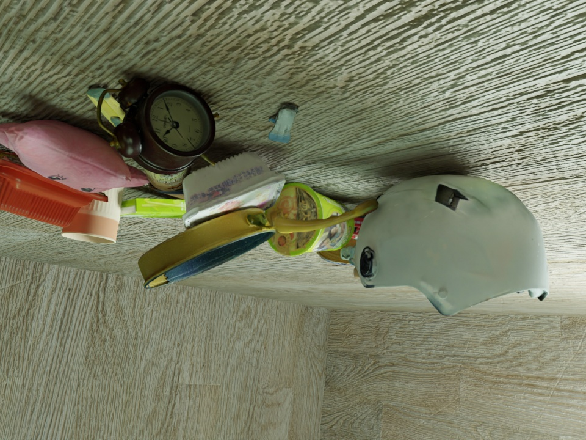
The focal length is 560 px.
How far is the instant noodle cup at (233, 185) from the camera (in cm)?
75.5
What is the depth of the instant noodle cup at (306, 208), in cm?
88.6
